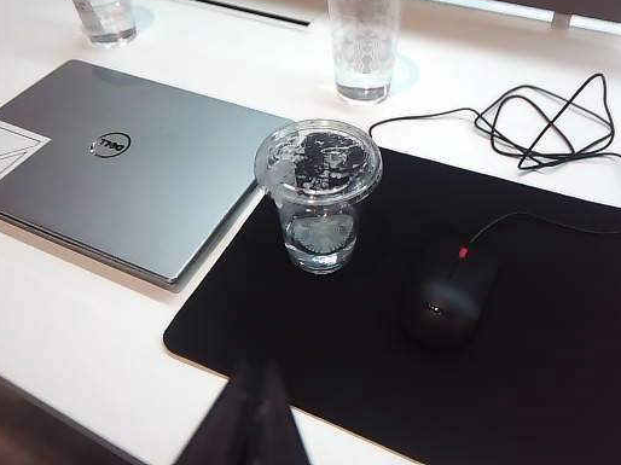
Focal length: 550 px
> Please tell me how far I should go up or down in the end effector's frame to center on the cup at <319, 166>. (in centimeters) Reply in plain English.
It's 12.6 cm down in the gripper's frame.
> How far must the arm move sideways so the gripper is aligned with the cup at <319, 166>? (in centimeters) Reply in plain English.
0.9 cm right or so.
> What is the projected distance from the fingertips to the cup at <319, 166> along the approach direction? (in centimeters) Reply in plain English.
Roughly 28.7 cm.
